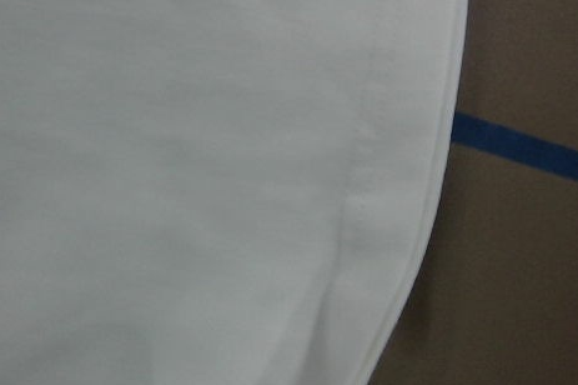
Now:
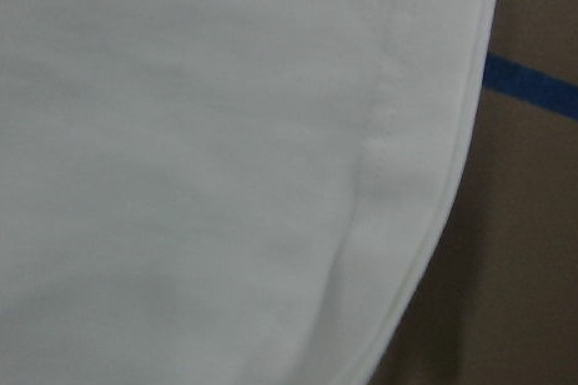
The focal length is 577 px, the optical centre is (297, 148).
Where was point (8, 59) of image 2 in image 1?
[27, 137]
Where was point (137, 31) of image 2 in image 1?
[141, 108]
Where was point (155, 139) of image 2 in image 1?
[157, 203]
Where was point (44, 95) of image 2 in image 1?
[59, 168]
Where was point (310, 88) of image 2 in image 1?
[295, 152]
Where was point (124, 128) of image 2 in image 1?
[130, 194]
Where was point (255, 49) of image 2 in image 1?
[245, 119]
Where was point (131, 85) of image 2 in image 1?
[136, 156]
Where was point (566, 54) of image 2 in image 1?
[529, 110]
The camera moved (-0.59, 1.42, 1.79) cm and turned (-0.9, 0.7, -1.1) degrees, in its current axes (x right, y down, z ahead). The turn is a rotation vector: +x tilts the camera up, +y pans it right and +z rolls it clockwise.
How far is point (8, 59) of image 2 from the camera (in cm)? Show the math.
Same point in image 1: (27, 137)
Lens distortion: small
Without the rotation = (27, 137) rotated by (0.9, -0.7, 1.1) degrees = (19, 123)
Disparity in y = 123 - 59 = 64 px
Pixels from centre = 123 - 148 = -25 px
Depth = (focal length * move down - pixels from centre * move ahead) / disparity = (577 * 1.42 - (-25) * 1.79) / 64 = (819.34 - (-44.75)) / 64 = 864.09 / 64 = 13.5 cm
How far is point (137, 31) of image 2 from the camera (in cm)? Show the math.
Same point in image 1: (141, 108)
Lens distortion: small
Without the rotation = (141, 108) rotated by (0.9, -0.7, 1.1) degrees = (134, 96)
Disparity in y = 96 - 31 = 65 px
Pixels from centre = 96 - 148 = -52 px
Depth = (focal length * move down - pixels from centre * move ahead) / disparity = (577 * 1.42 - (-52) * 1.79) / 65 = (819.34 - (-93.08)) / 65 = 912.42 / 65 = 14.0 cm
